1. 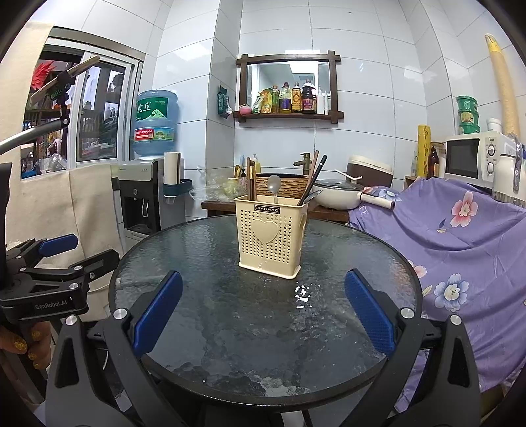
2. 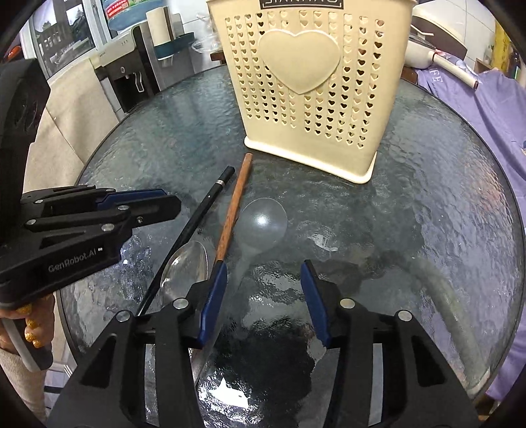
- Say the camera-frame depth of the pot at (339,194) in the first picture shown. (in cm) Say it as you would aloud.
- Ninety-three centimetres
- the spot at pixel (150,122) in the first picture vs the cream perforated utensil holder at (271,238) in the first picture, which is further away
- The spot at pixel (150,122) in the first picture
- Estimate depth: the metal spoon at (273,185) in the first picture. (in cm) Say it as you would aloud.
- Forty-five centimetres
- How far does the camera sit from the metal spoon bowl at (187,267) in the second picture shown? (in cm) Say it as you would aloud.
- Twelve centimetres
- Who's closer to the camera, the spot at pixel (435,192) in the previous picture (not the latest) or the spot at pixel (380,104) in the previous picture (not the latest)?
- The spot at pixel (435,192) in the previous picture (not the latest)
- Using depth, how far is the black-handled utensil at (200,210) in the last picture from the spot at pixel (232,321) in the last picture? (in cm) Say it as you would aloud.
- Nine centimetres
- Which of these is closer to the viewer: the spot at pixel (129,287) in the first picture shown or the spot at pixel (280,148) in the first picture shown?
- The spot at pixel (129,287) in the first picture shown
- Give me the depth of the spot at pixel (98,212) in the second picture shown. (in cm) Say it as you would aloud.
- Eight centimetres
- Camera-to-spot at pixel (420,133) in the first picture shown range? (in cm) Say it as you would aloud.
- Ninety-six centimetres
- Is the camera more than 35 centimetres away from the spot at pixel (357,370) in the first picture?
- No
